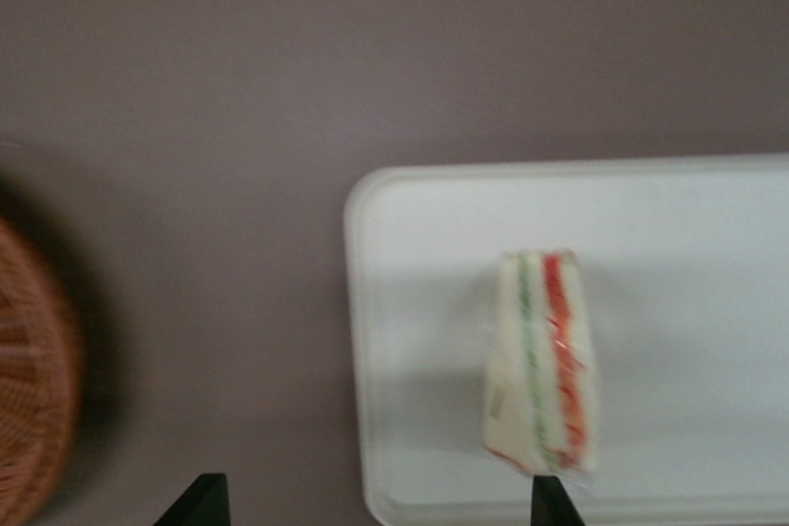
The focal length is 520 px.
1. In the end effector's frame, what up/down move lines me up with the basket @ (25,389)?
0.033 m down.
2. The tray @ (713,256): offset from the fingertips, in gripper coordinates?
0.212 m right, 0.061 m up, 0.199 m forward.
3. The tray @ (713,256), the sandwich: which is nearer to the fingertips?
The sandwich.
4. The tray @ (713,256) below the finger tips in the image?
No.
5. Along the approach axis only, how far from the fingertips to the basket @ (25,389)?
0.199 m.
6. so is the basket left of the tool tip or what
Yes.
